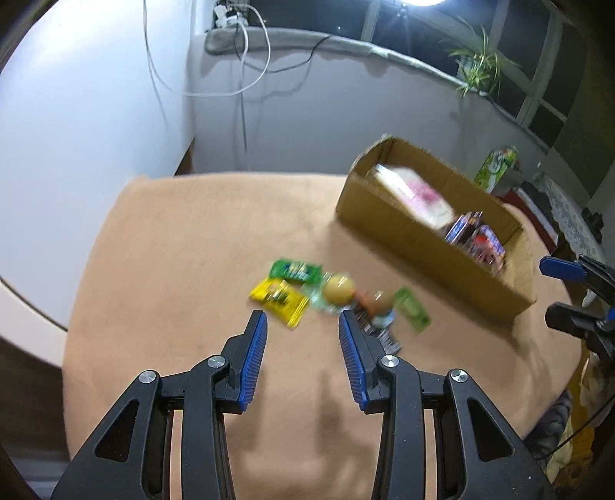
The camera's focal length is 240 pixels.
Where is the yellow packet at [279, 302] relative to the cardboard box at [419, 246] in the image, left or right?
Left.
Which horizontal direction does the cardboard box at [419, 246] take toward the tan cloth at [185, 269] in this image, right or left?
Left.
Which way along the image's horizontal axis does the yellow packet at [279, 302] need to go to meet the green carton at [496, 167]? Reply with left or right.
Right.
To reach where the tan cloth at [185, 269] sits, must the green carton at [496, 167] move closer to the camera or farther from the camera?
Closer.
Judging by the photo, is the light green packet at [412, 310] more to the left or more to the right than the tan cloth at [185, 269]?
Right.
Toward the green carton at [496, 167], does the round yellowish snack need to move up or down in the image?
Up.
